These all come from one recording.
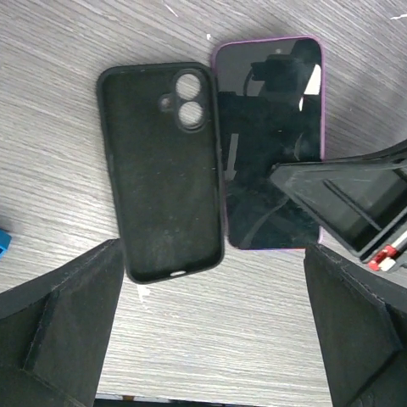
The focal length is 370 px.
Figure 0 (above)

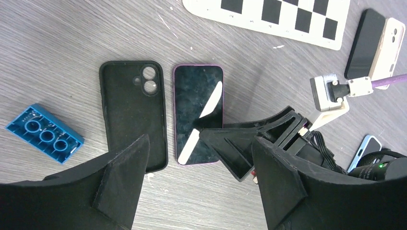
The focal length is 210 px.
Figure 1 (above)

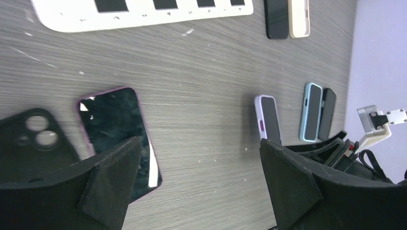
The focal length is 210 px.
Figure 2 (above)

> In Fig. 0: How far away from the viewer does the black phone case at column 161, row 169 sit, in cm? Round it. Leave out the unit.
25
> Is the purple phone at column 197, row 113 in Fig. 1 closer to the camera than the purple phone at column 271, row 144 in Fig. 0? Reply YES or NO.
NO.
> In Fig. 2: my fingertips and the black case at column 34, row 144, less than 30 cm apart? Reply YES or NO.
YES.
